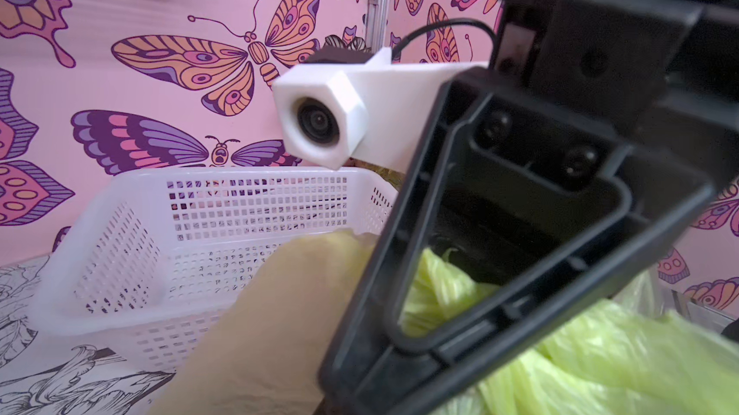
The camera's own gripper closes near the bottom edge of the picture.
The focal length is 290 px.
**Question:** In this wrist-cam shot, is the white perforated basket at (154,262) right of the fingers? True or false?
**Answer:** false

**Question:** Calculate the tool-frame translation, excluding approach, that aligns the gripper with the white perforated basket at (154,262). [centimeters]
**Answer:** 31.4 cm left, 10.5 cm down

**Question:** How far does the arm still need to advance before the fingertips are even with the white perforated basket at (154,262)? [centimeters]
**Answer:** 25.6 cm

